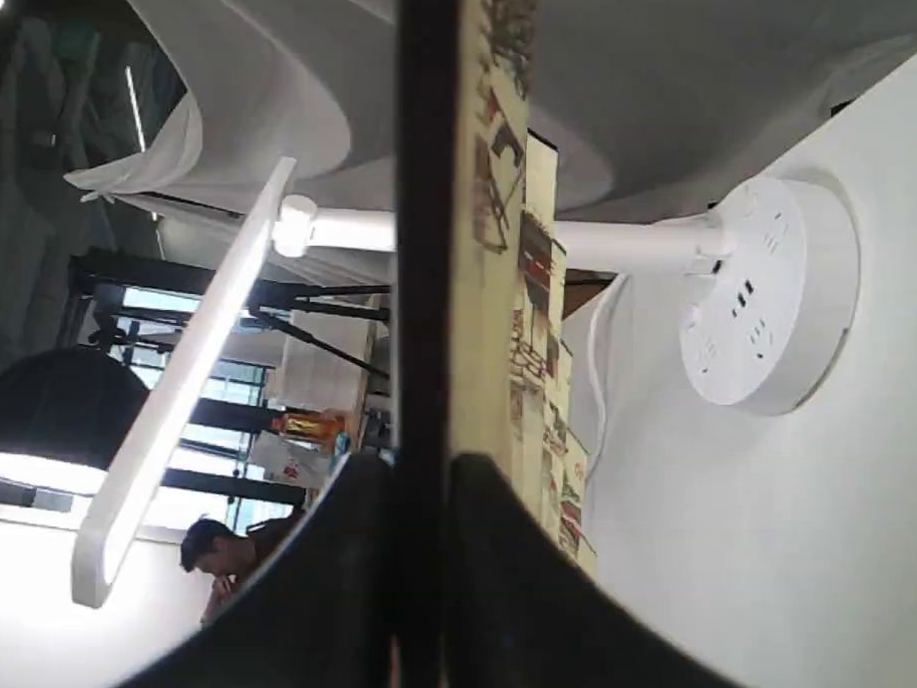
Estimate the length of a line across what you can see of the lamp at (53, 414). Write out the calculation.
Actual size ≈ 59.4 cm
Edges: (18, 484), (87, 349)
Size in the image = √((87 - 18)² + (484 - 349)²) = 152 px
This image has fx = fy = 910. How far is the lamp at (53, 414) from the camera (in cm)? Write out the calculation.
Depth = focal length · actual size / size in the image = 910 · 59.4 / 152 = 355.6 cm
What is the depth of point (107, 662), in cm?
362.7
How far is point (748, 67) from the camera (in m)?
1.758
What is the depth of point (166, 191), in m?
2.539
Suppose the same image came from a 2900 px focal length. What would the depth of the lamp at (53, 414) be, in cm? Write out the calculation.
Depth = focal length · actual size / size in the image = 2900 · 59.4 / 152 = 1133.3 cm
